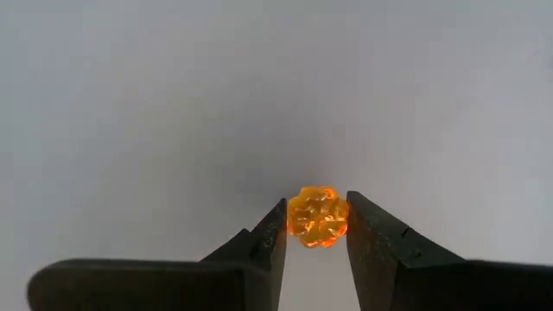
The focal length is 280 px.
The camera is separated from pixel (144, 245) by ten centimetres.
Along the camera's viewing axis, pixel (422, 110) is twelve centimetres out.
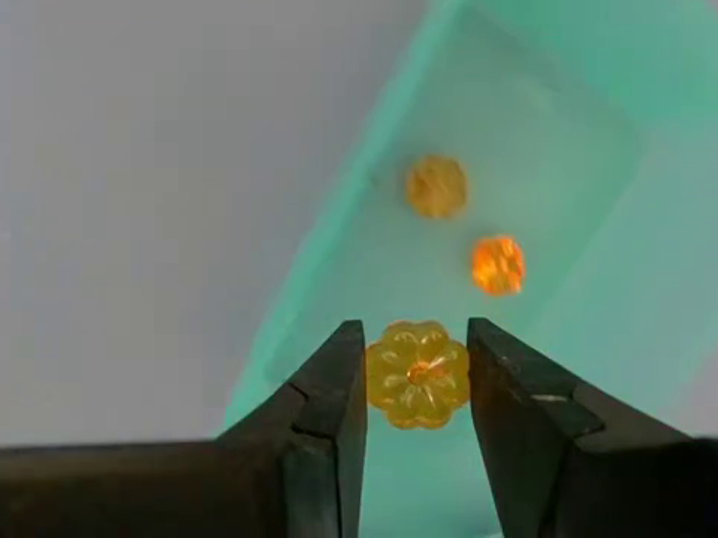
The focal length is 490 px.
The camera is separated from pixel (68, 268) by eighteen centimetres.
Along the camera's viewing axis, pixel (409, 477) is twenty-three centimetres out.
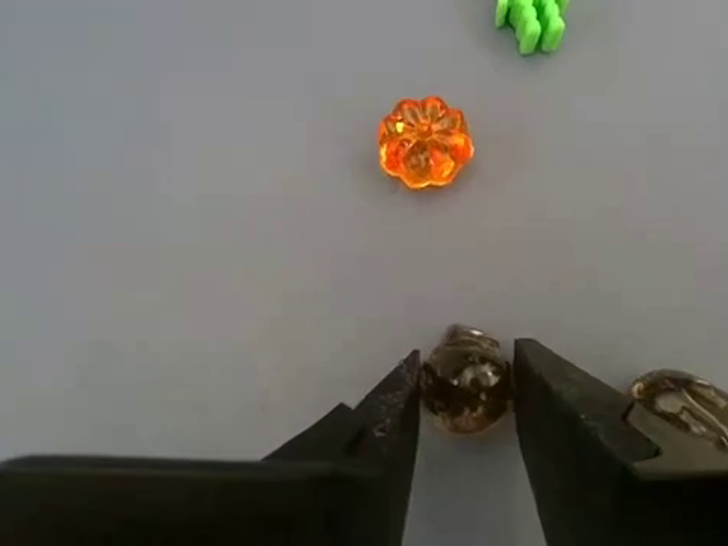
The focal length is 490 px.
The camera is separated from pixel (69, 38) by fifteen centimetres.
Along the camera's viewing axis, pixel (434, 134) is twelve centimetres out.
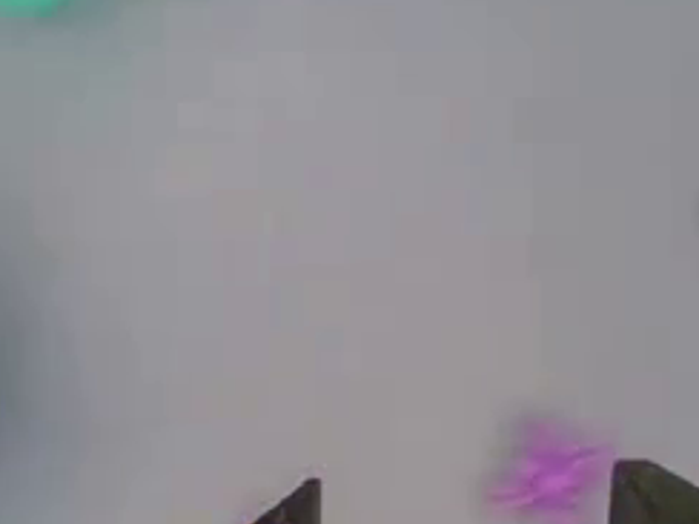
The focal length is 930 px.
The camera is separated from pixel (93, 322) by twenty-five centimetres.
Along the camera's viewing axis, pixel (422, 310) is twenty-four centimetres out.
